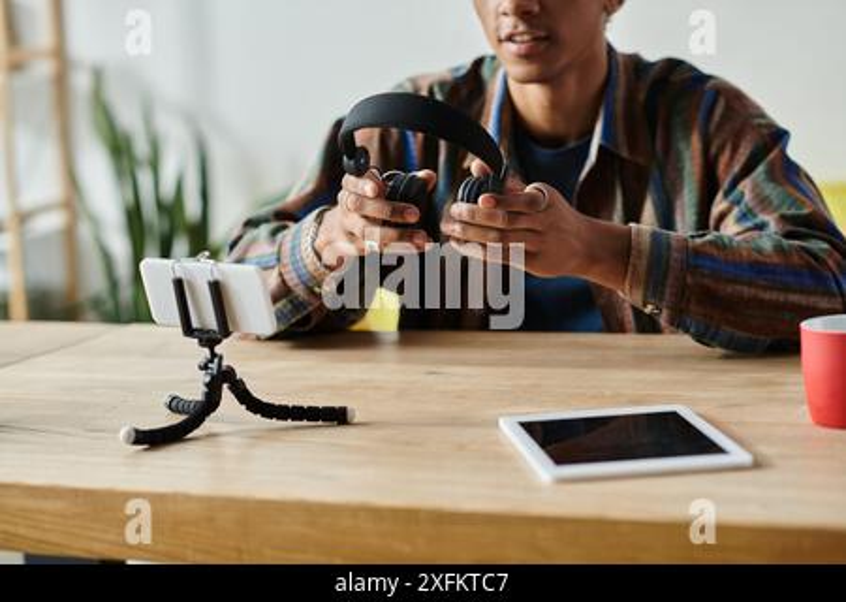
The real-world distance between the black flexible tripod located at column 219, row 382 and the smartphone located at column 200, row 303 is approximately 0.1 metres.
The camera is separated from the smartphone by 1.7 metres.
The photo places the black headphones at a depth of 1.7 metres.
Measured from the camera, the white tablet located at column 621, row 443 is 1.6 metres away.
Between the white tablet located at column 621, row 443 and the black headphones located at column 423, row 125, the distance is 0.4 metres.
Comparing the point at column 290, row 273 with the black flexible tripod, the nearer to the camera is the black flexible tripod.
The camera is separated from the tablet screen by 1.7 metres.
